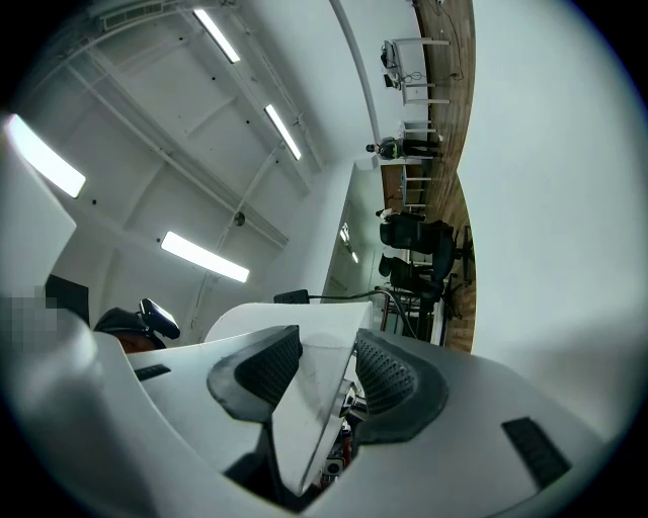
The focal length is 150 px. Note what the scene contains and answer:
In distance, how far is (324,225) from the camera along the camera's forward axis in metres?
3.578

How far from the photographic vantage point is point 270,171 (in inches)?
120.26

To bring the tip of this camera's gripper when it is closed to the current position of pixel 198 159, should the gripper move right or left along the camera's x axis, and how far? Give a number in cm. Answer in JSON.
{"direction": "left", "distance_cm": 180.0}

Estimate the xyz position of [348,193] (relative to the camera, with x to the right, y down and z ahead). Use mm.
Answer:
(617, -1623, 3875)

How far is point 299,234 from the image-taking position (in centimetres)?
369.9

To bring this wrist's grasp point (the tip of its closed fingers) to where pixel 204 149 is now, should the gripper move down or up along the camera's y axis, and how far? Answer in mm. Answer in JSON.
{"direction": "up", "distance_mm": 1696}

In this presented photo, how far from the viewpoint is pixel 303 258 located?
11.181 ft

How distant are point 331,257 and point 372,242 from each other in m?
2.687

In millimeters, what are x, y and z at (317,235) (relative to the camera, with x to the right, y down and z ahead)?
(-189, -456, 3530)

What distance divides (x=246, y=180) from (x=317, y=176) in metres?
2.382

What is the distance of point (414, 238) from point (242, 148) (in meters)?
3.218

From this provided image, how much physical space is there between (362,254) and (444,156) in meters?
3.797

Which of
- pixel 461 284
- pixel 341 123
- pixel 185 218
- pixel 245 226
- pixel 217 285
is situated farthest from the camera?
pixel 341 123

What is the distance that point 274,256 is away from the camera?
3.612m

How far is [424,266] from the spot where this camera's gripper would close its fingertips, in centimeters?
197.4

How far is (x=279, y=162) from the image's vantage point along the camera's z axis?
3.225 meters

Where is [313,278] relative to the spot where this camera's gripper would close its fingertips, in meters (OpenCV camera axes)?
(-0.247, 0.449, 3.055)

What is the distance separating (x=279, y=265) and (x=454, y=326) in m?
3.447

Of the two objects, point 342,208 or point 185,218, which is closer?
point 185,218

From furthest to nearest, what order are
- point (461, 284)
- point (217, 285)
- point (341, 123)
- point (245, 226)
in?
point (341, 123) > point (245, 226) > point (217, 285) > point (461, 284)

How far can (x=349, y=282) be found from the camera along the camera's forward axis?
5115mm

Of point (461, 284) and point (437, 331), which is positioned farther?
point (437, 331)

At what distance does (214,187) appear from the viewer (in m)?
2.031

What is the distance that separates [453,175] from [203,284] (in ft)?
12.898

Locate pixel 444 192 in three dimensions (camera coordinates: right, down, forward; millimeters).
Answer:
(2254, -1173, 2342)

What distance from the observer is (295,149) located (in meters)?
2.683
